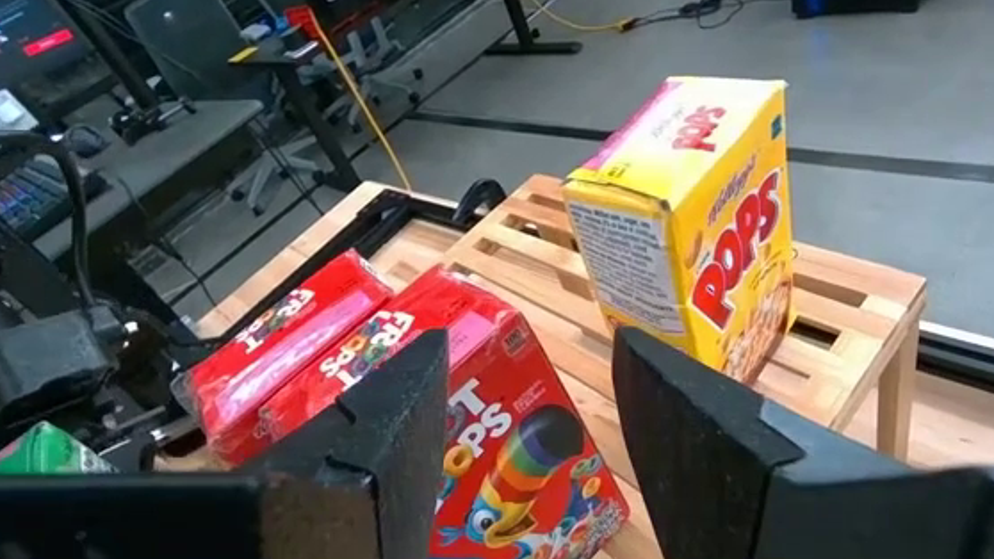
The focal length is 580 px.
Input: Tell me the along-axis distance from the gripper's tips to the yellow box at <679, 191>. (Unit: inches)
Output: 3 in.
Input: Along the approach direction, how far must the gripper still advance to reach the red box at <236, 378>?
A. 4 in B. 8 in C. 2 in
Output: C. 2 in
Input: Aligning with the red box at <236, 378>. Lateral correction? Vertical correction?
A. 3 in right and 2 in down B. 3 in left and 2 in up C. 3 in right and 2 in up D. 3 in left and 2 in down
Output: D. 3 in left and 2 in down
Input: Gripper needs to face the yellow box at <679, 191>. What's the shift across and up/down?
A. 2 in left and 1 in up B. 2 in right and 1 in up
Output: B. 2 in right and 1 in up
